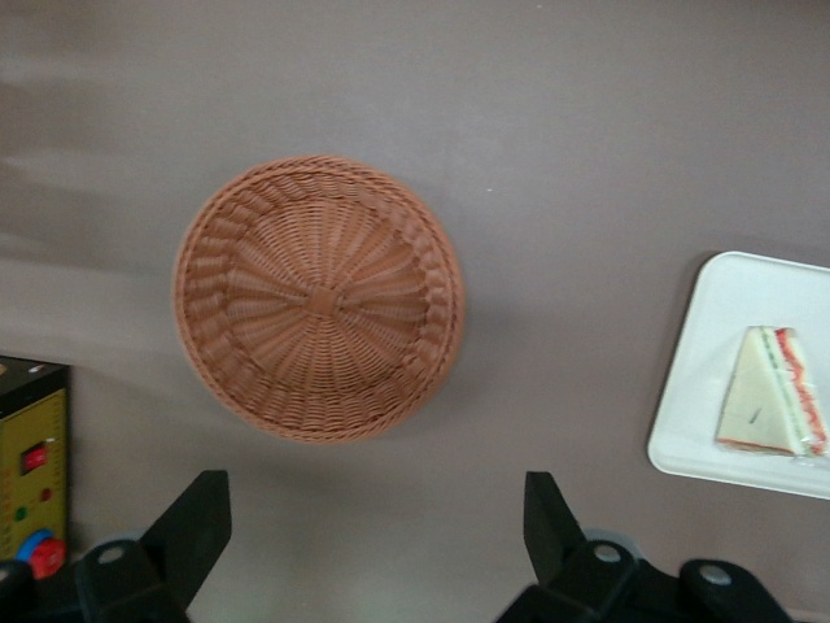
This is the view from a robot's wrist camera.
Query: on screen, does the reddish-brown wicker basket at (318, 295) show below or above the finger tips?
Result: Above
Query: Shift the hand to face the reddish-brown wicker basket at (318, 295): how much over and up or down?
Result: Left: 9.3 cm, up: 1.4 cm
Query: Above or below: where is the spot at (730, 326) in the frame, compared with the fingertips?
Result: Above
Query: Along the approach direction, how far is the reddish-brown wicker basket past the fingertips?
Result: Approx. 38.6 cm
